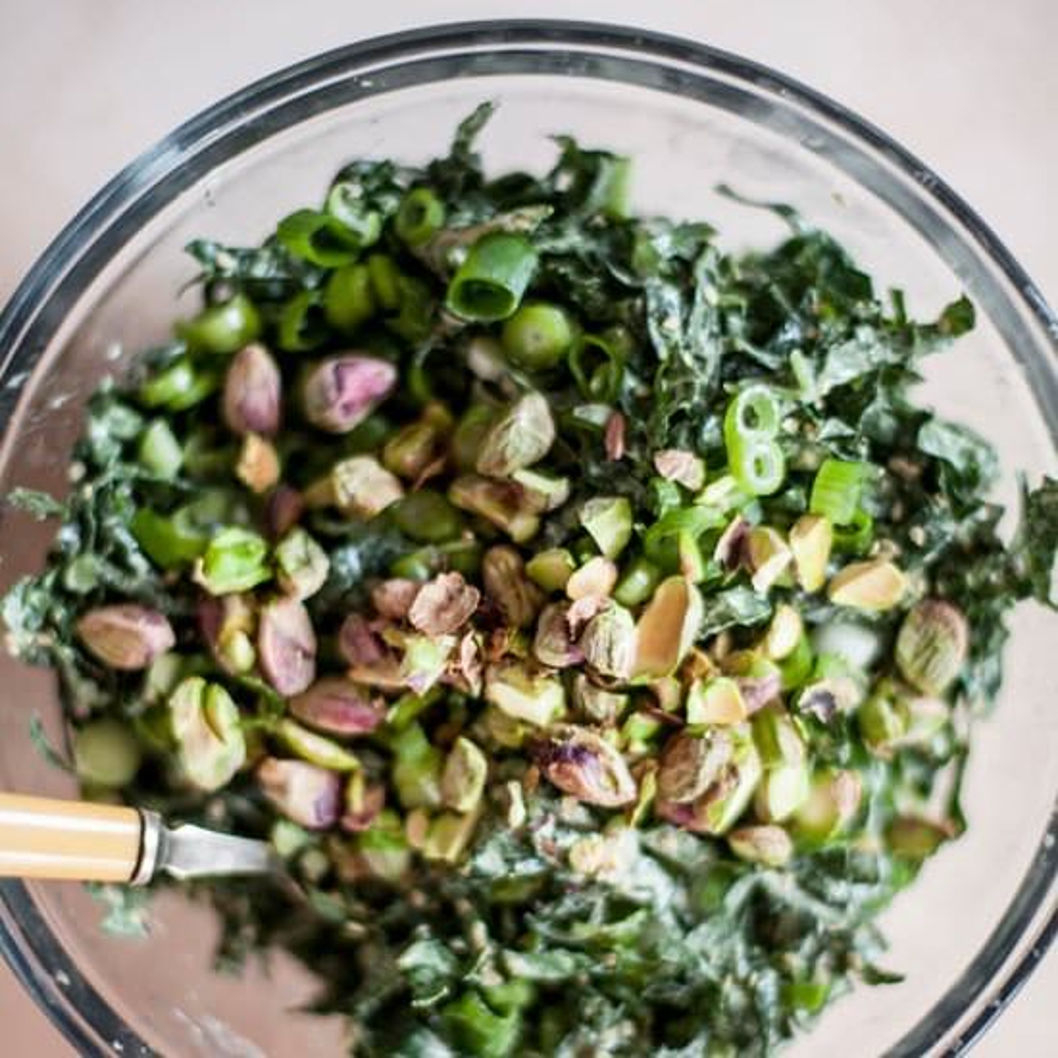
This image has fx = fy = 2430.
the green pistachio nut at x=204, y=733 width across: 1 cm
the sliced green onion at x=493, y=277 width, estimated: 1 cm
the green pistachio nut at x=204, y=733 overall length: 2 cm
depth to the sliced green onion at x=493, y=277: 37 cm
